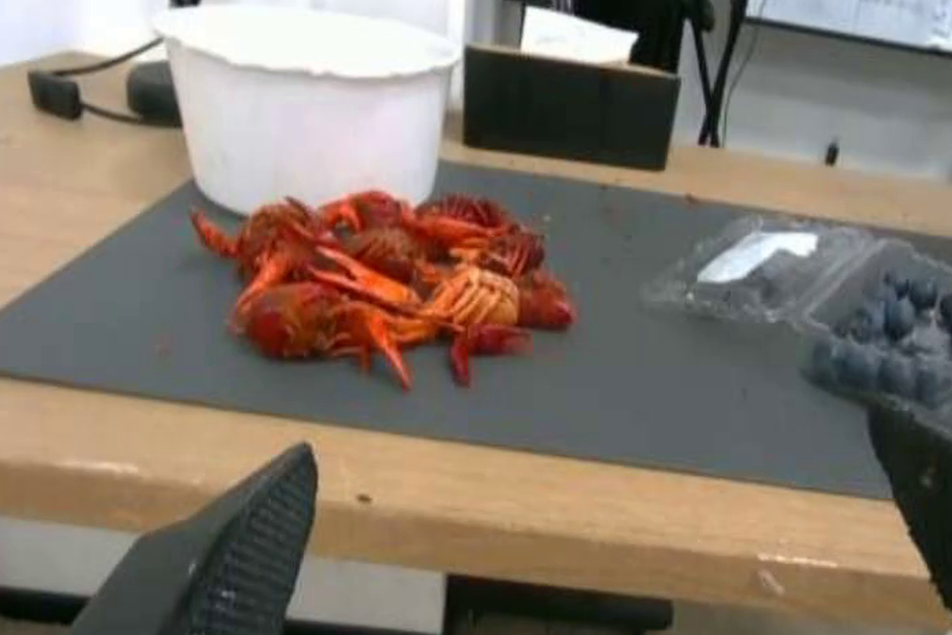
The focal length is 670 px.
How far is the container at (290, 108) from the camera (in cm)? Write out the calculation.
True size: about 18.7 cm
Opposite edges: (179, 108), (443, 108)
Size in the image = 443 - 179 = 264 px
Depth = focal length * true size / size in the image = 670 * 18.7 / 264 = 47.5 cm
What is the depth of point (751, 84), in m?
2.850
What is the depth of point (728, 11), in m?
2.551
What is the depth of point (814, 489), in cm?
31.6
